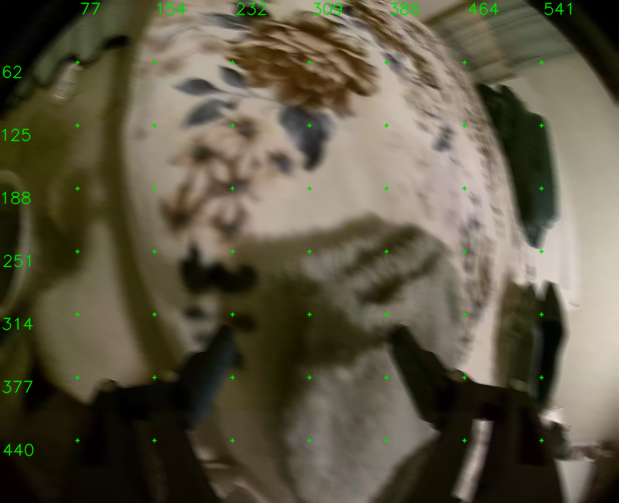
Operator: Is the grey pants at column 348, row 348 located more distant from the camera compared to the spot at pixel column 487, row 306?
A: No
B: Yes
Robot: A
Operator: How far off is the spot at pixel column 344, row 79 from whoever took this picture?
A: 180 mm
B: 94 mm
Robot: A
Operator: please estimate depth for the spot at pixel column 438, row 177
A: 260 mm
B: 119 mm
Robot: A
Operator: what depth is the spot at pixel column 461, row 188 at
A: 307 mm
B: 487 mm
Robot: A
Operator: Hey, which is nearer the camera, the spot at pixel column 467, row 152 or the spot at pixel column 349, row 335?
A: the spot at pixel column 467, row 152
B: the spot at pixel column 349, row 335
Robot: B
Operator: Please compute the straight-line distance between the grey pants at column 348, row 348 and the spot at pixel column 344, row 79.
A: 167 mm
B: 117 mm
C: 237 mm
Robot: C
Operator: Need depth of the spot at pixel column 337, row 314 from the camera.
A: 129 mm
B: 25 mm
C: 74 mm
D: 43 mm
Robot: A
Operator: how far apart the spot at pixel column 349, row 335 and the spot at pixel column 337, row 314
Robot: 14 mm.
